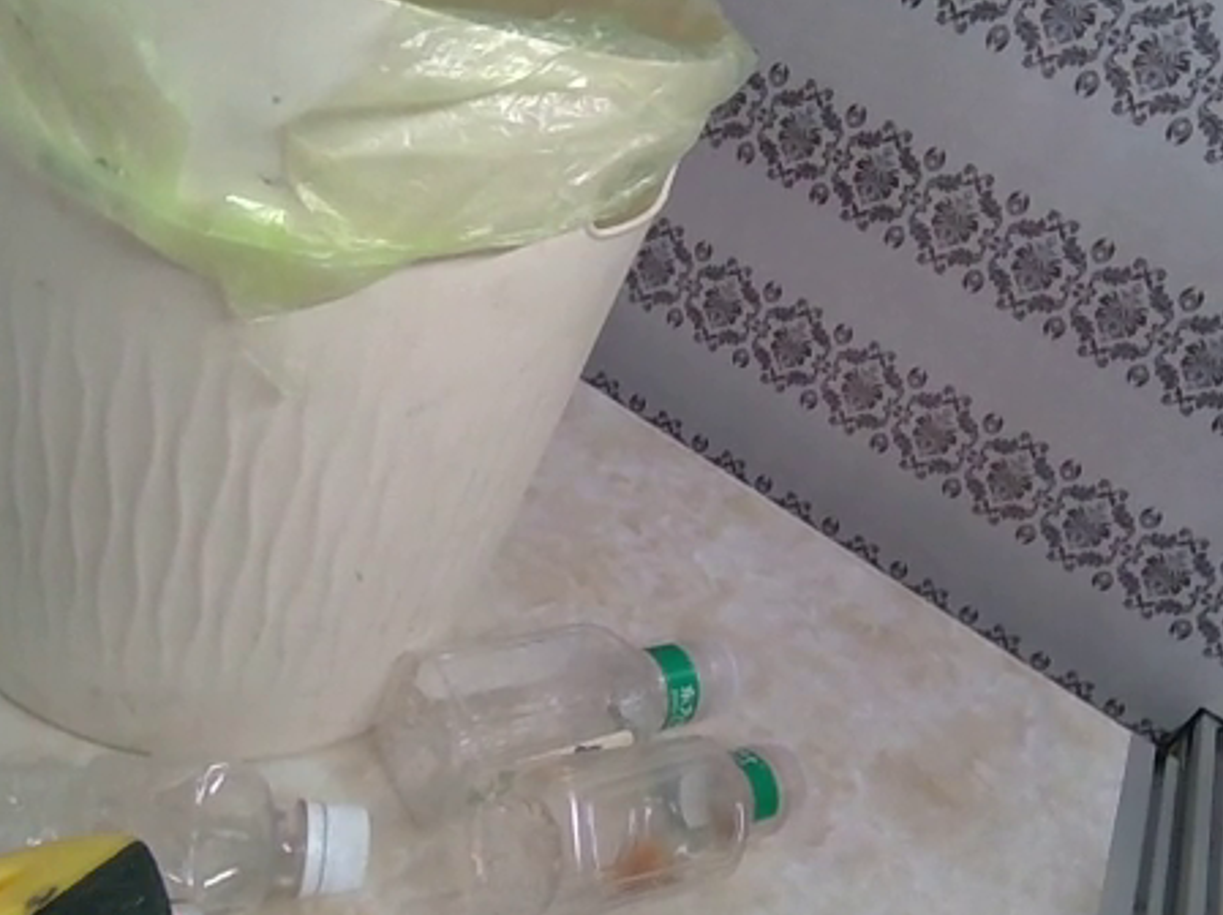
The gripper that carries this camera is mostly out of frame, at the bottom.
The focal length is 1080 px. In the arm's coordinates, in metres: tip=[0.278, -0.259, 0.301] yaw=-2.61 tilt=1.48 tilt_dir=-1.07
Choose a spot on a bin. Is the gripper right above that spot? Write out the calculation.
Bin: pixel (205, 505)
Going straight down, the gripper lands: below the image
Gap right in the image ~ -0.109 m
Gap up in the image ~ 0.222 m
Image right, in the arm's axes = (cos(yaw), sin(yaw)) = (cos(-2.61), sin(-2.61)) = (-0.862, -0.507)
Image up, in the arm's axes = (-sin(yaw), cos(yaw)) = (0.507, -0.862)
Move = gap right * image right + gap up * image up = -0.109 * (-0.862, -0.507) + 0.222 * (0.507, -0.862) = (0.207, -0.136) m
Goal = tip + move = (0.278, -0.259) + (0.207, -0.136) = (0.485, -0.395) m
Length of the move = sqrt(0.207**2 + (-0.136)**2) = 0.248 m
Lined up (within 0.02 m)? 0.248 >= 0.02, so no
